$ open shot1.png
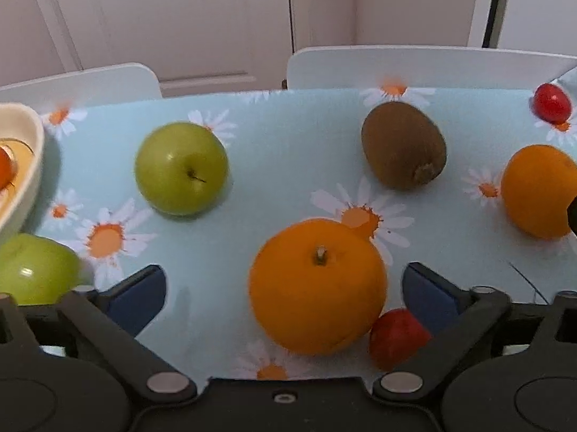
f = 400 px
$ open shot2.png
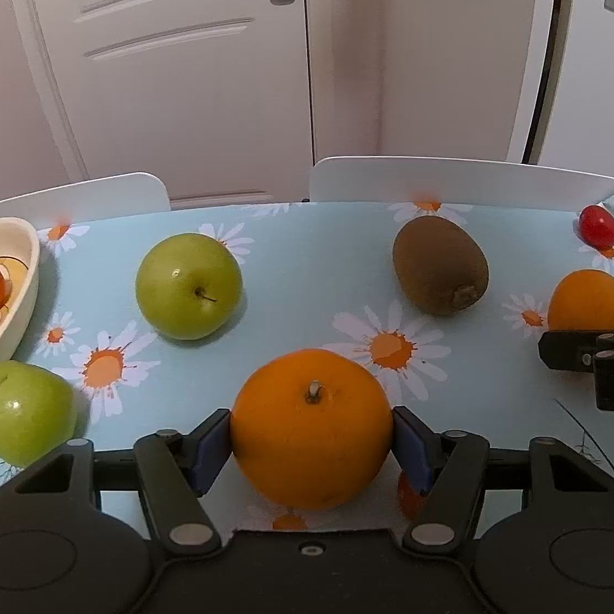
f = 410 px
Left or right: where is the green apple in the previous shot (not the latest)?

Left.

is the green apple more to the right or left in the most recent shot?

Left.

